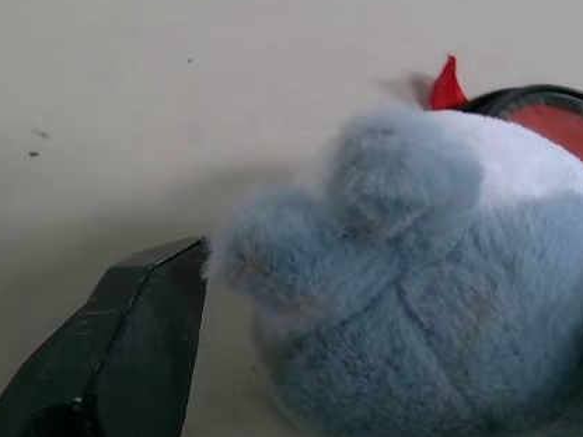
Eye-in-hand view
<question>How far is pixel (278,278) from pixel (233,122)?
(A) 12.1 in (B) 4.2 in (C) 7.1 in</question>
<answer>(B) 4.2 in</answer>
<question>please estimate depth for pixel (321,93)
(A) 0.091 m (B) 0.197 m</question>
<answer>(B) 0.197 m</answer>
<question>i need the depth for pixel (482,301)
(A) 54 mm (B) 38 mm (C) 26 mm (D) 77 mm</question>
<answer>(D) 77 mm</answer>
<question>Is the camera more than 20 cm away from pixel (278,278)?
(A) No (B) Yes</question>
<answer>(A) No</answer>
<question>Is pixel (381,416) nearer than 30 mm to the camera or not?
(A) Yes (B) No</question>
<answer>(B) No</answer>
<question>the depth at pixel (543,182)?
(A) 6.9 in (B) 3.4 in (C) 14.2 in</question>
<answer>(B) 3.4 in</answer>
